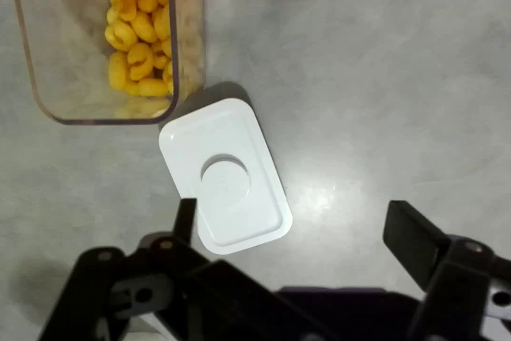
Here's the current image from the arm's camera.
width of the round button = 5.3 cm
